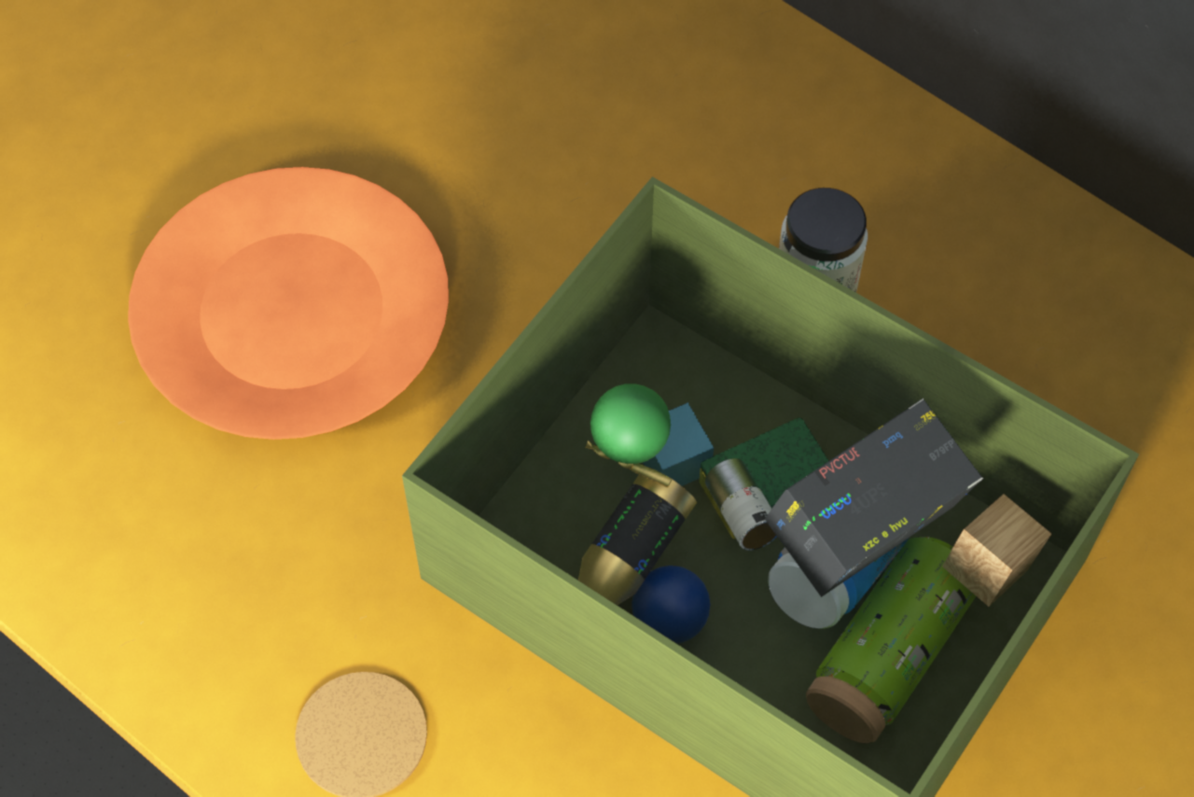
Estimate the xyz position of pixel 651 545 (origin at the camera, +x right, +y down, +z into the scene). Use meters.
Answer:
(0.039, 0.105, 1.461)

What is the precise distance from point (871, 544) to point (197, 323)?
0.595m

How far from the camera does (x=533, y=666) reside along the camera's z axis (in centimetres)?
149.8

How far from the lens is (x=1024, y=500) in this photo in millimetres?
1520

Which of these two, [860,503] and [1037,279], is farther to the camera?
[1037,279]

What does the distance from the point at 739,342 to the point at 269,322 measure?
375 mm

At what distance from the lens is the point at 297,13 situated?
1.794m

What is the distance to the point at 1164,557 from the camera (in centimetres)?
154.0

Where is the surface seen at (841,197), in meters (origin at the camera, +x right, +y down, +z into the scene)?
(0.182, -0.150, 1.527)

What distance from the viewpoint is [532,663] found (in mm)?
1499

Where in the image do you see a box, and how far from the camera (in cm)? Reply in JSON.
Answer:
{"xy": [872, 497], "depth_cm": 136.4}

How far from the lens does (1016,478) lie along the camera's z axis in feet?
4.930

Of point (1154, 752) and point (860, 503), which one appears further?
point (1154, 752)

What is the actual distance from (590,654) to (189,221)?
51.7 centimetres

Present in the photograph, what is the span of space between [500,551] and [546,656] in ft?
0.471

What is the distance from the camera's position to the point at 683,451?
153.2 centimetres

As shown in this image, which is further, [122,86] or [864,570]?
[122,86]

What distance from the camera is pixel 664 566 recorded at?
1.533 metres
